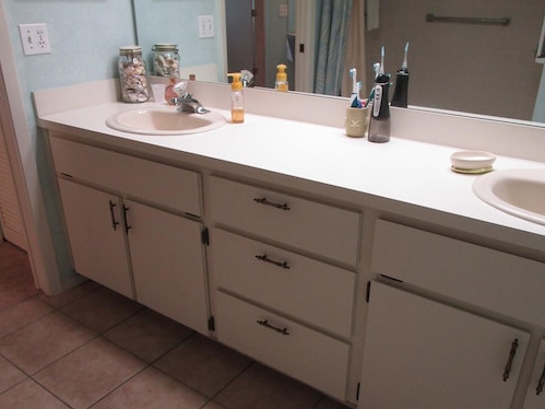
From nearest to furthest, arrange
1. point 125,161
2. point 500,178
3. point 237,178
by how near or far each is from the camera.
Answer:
point 500,178
point 237,178
point 125,161

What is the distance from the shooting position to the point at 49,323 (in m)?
2.16

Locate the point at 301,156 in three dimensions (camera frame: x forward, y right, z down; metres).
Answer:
(1.52, 0.09, -0.15)

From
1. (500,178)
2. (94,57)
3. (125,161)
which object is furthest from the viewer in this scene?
(94,57)

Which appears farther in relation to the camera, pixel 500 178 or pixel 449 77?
pixel 449 77

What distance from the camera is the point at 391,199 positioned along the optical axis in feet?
3.93

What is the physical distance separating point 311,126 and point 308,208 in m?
0.60

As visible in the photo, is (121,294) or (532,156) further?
(121,294)

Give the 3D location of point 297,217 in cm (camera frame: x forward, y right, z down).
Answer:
(141, 7, 4)

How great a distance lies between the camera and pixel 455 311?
3.91ft

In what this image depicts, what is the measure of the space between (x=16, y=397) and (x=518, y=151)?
74.3 inches

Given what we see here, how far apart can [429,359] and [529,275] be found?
0.37 meters

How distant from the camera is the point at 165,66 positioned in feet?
7.58

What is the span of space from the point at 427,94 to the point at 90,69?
145 cm

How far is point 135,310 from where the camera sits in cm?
224

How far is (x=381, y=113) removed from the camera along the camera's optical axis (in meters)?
1.63

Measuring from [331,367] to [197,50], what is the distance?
5.04ft

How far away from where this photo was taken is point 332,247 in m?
1.37

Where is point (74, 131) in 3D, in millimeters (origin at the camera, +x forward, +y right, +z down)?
(1939, -768, -281)

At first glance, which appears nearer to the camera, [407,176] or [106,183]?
[407,176]

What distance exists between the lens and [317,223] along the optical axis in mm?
1374

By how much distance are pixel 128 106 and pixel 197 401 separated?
1310mm

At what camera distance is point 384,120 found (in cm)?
164
